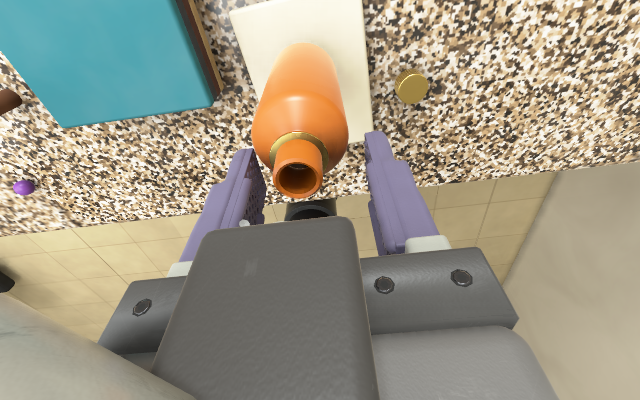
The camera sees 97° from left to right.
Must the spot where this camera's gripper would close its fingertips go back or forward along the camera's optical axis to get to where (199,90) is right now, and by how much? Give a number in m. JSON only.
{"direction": "forward", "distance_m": 0.060}

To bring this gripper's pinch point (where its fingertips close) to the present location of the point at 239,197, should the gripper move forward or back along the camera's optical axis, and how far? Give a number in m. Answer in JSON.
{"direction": "back", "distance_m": 0.038}

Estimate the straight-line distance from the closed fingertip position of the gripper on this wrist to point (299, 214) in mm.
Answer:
551

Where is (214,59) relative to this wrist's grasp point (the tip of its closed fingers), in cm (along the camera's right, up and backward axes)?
(-8.6, 9.9, -8.7)

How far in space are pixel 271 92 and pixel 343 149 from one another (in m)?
0.043

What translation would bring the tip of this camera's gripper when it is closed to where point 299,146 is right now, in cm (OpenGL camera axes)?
(-0.4, 0.1, 4.1)

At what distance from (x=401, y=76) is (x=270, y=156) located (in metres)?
0.177

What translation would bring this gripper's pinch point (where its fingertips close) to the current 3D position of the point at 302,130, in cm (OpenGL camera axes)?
(-0.3, 0.9, 3.3)

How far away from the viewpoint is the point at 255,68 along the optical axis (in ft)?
0.782

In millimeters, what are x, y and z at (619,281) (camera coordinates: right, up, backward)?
(1257, -342, -1200)

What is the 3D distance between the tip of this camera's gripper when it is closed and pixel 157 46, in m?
0.143

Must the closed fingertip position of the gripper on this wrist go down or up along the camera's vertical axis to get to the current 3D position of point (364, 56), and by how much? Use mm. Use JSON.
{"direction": "up", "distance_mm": 97}

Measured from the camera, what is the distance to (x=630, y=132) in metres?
0.296

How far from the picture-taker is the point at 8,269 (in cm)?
191.2

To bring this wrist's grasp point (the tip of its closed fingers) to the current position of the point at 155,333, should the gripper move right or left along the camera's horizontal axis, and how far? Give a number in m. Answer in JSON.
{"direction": "left", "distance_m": 0.034}

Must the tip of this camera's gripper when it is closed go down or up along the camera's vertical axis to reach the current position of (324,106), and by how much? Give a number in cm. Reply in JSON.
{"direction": "up", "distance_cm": 2.1}

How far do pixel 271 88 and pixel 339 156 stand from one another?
4.7 cm

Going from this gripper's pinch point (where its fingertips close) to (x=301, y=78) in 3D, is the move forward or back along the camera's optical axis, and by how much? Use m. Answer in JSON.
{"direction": "back", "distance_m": 0.019}

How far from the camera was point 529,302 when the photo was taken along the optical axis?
72.20 inches

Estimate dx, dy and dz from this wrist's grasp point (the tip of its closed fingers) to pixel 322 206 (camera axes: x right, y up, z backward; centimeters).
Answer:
(1.0, -3.7, -54.8)
